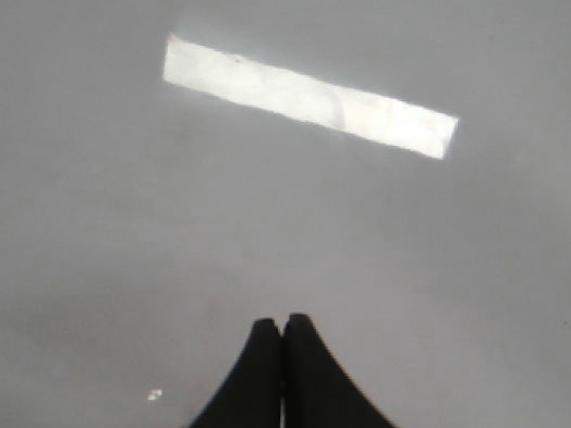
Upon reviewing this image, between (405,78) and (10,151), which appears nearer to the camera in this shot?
(10,151)

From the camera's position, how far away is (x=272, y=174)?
0.692 feet

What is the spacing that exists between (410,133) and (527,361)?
101 mm

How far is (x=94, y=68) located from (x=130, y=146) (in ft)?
0.110

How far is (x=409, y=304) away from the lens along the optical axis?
8.18 inches

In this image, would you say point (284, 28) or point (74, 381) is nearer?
point (74, 381)

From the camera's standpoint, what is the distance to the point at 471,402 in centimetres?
20.1

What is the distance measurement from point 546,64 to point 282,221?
139 mm

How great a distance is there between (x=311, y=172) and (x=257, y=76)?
0.045m

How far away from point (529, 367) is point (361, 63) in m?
0.140

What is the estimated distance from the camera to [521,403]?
20.8cm

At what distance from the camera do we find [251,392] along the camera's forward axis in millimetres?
83

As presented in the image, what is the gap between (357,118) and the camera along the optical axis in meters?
0.218

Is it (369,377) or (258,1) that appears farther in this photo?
(258,1)

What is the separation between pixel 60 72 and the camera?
0.201 m

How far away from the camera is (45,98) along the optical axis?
0.650 feet

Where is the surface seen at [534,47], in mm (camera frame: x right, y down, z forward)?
(111, -74, 240)

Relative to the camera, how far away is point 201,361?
19.7 cm

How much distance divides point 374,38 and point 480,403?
153 mm

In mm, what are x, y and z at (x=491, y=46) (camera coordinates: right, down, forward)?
(91, -74, 238)

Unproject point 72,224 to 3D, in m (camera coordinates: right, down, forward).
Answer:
(-0.076, 0.004, 0.192)
